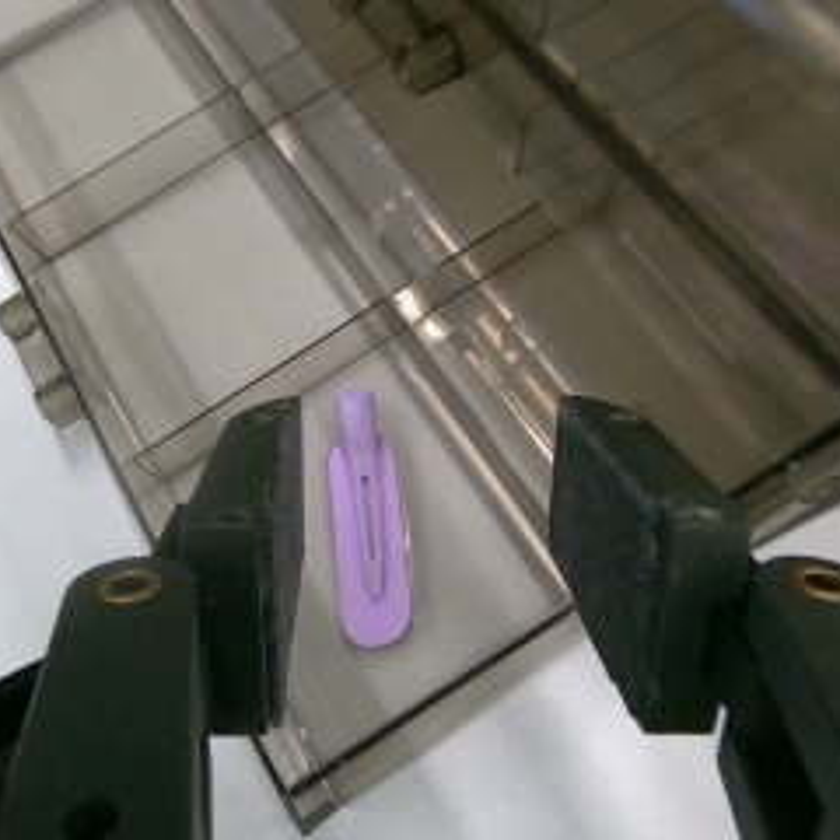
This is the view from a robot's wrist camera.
Input: From the image, estimate how long the small lilac plastic hair clip really is. Give it in centimetres. Return JSON.
Output: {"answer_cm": 5}
Input: Range to the small lilac plastic hair clip? Give it in centimetres. Return JSON.
Output: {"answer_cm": 16}
